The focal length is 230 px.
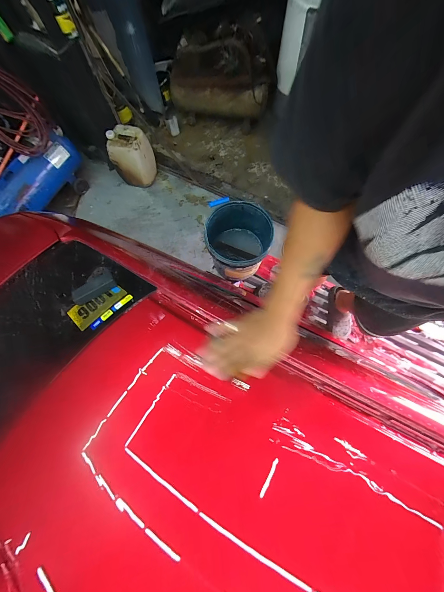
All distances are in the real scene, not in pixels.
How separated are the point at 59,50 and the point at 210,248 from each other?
227.4 cm

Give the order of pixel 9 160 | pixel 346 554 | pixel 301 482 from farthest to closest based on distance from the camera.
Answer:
pixel 9 160 > pixel 301 482 > pixel 346 554

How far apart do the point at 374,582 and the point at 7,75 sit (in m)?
3.464

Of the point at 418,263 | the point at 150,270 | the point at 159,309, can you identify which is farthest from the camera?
the point at 150,270

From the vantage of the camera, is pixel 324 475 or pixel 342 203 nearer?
pixel 342 203

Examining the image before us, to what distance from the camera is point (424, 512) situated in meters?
0.843

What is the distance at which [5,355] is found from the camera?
584 mm

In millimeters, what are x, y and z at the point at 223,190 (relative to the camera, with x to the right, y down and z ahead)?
(18, -1039, 2284)

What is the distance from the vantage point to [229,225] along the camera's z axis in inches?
48.43

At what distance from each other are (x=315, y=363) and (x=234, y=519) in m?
0.899

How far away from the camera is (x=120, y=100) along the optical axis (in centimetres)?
216.0

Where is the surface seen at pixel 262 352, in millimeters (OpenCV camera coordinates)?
(74, 104, 424)

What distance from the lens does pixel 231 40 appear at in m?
1.755

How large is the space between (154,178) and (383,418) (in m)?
2.600

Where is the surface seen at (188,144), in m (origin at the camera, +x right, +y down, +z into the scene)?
(-0.344, -1.584, 2.410)

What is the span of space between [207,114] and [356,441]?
2.759m

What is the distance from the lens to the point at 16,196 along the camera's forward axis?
80.66 inches

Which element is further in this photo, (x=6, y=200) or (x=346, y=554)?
(x=6, y=200)

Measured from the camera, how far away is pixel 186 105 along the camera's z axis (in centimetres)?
223.1

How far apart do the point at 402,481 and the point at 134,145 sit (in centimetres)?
266.2

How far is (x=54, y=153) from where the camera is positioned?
2102 millimetres

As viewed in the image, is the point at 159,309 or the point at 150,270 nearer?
the point at 159,309

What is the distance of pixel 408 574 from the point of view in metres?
0.877
